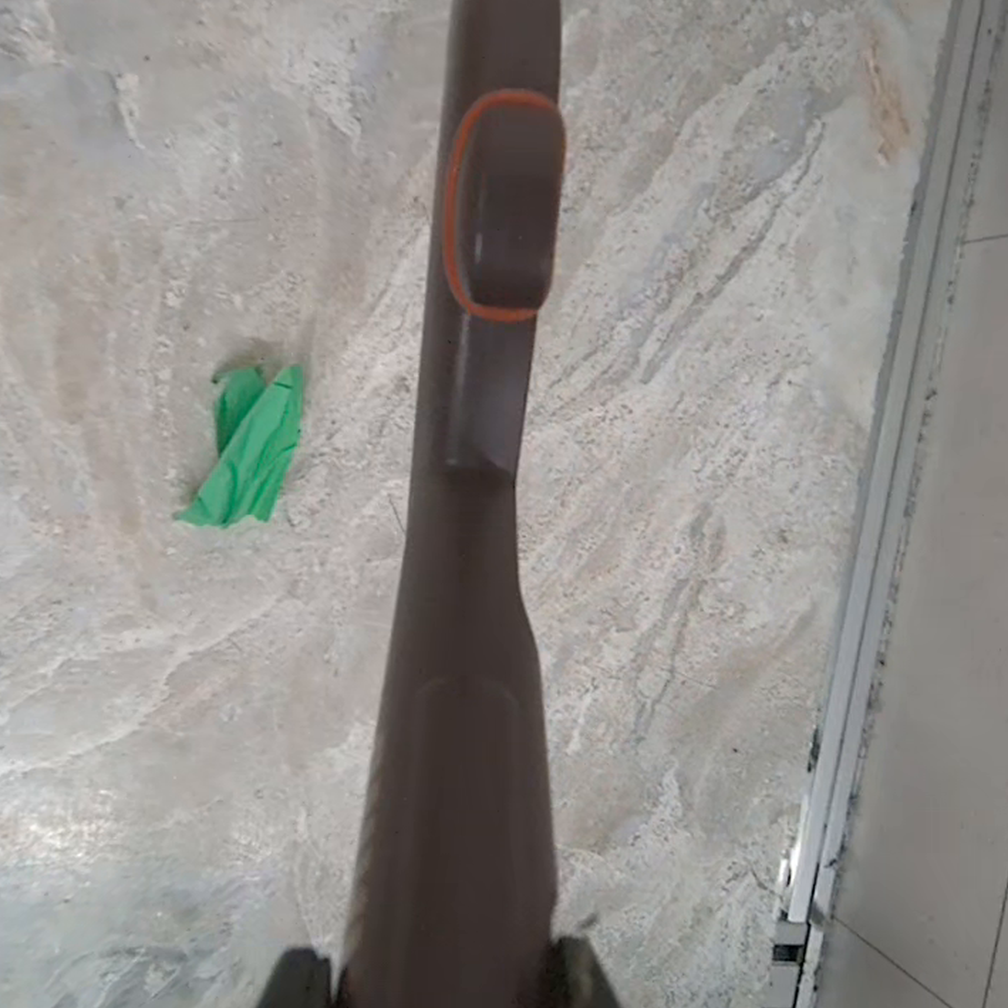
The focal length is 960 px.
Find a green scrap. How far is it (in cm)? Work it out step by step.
Position in the image: (255, 410)
Edges: (225, 525), (265, 381)
Size in the image = sqrt((265 - 225)**2 + (525 - 381)**2) = 149 px
Real size ~ 5.1 cm
Distance = focal length * real size / size in the image = 960 * 5.1 / 149 = 32.9 cm
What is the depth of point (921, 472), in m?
0.488
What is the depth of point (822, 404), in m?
0.422
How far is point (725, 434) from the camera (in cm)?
41.1
